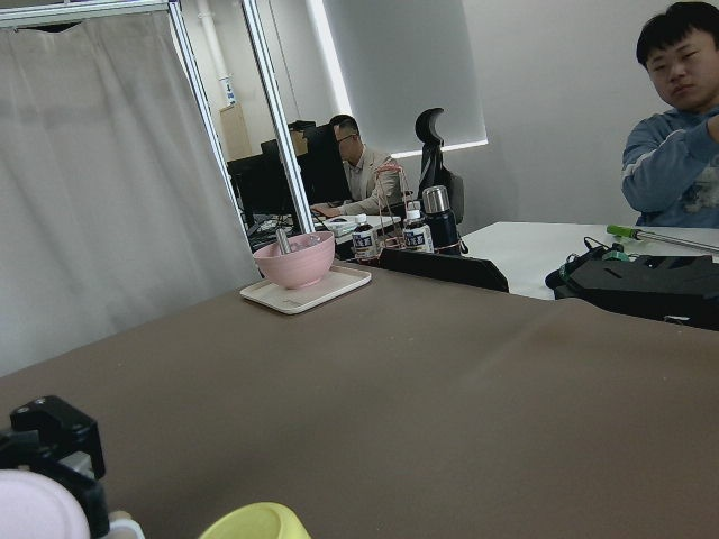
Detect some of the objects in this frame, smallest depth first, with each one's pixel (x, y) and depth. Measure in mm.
pink bowl: [306, 266], 1167 mm
white bottle: [417, 234], 1185 mm
beige tray: [338, 281], 1185 mm
black thermos: [439, 217], 1216 mm
green screwdriver: [613, 229], 1291 mm
white bottle: [364, 238], 1302 mm
gray curtain: [118, 213], 1747 mm

